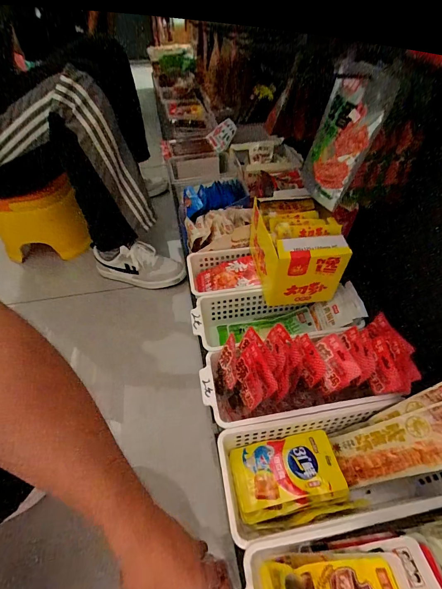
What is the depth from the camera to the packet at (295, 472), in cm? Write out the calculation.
Edge pixels: (233, 484), (336, 459)
Real span parallel to the image plane ≈ 15.0 cm
Span in the image = √((336 − 233)² + (484 − 459)²) = 106 px
Focal length ≈ 290 px
Depth = focal length × real span ÷ span in the image = 290 × 15.0 ÷ 106 = 41.0 cm
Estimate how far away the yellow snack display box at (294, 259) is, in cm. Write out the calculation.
Edge pixels: (300, 200), (300, 305)
Real span parallel to the image plane ≈ 20.2 cm
Span in the image = 305 − 200 = 105 px
Depth = focal length × real span ÷ span in the image = 290 × 20.2 ÷ 105 = 55.8 cm
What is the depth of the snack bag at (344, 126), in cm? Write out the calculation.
Edge pixels: (373, 64), (322, 206)
Real span parallel to the image plane ≈ 25.7 cm
Span in the image = √((373 − 322)² + (206 − 64)²) = 151 px
Depth = focal length × real span ÷ span in the image = 290 × 25.7 ÷ 151 = 49.4 cm
